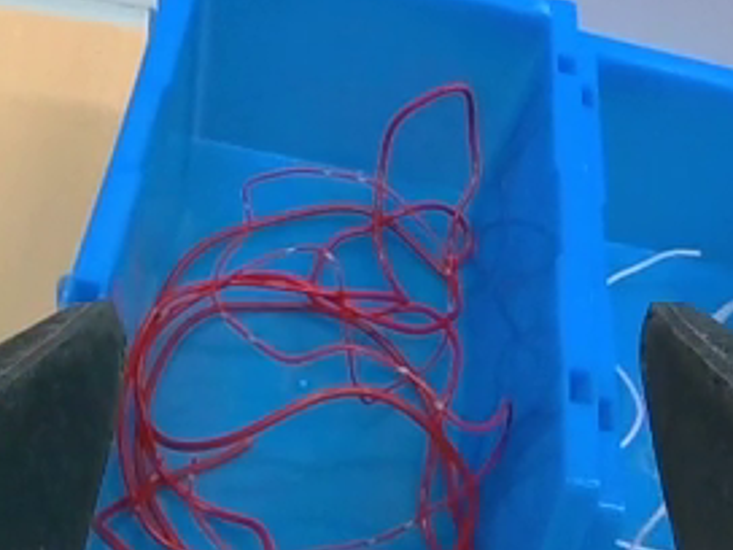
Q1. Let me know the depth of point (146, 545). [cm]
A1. 36.5 centimeters

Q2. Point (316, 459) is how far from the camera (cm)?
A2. 40.0 centimeters

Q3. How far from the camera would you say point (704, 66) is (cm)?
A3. 42.2 centimeters

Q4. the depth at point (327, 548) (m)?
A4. 0.379 meters

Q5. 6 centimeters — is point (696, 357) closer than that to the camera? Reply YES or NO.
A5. NO

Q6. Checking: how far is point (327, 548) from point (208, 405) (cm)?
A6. 7.0 centimeters

